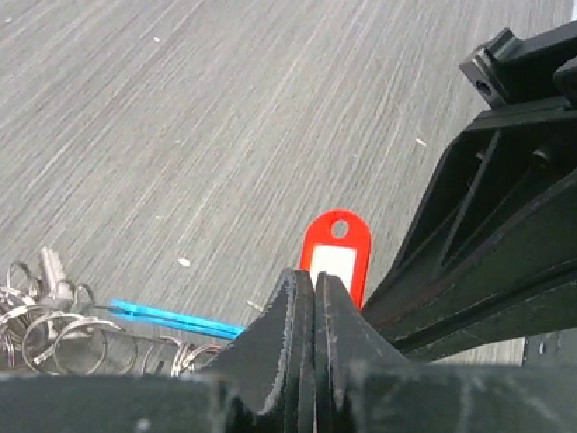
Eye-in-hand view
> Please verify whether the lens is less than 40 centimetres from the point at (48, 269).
yes
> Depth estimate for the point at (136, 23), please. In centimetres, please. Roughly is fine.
roughly 38 centimetres
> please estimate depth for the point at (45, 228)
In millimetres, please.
roughly 284 millimetres
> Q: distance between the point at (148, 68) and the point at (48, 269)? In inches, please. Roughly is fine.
roughly 6 inches
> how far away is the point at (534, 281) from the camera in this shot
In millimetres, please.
roughly 130 millimetres
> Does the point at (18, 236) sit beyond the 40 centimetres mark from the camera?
no
